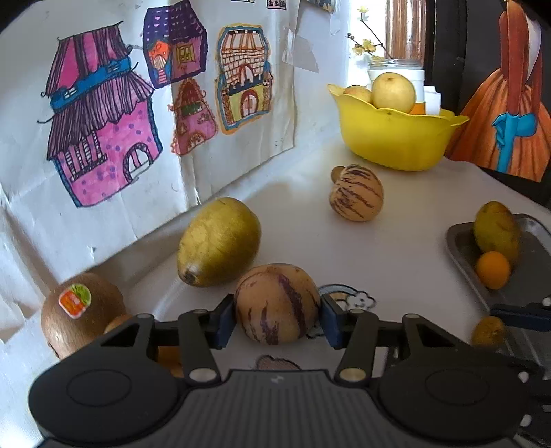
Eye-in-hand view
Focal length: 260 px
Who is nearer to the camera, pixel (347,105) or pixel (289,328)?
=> Pixel (289,328).
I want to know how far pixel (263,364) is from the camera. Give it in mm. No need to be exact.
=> 140 mm.
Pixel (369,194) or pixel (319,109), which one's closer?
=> Pixel (369,194).
